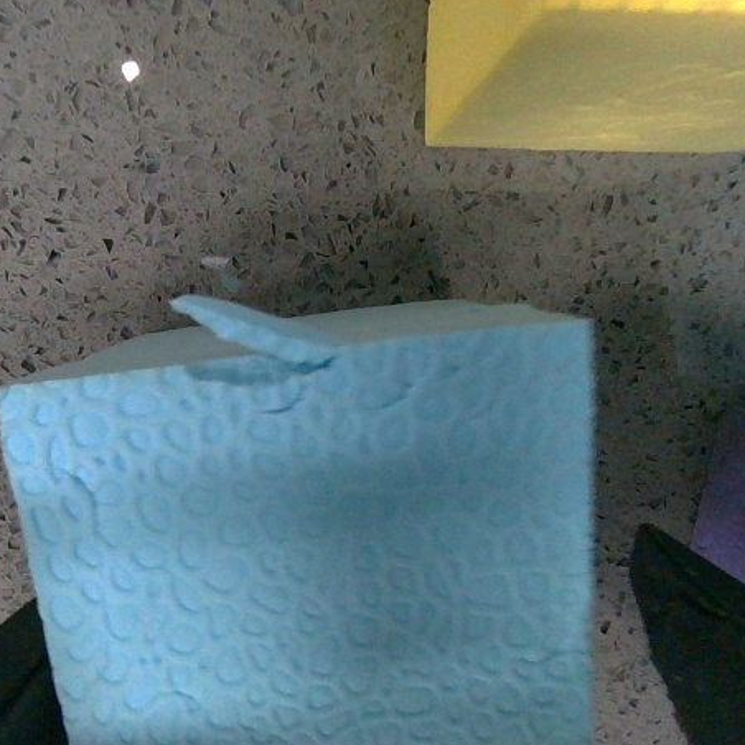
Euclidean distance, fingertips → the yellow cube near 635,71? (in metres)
0.069

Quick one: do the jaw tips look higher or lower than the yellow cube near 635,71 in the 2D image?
lower

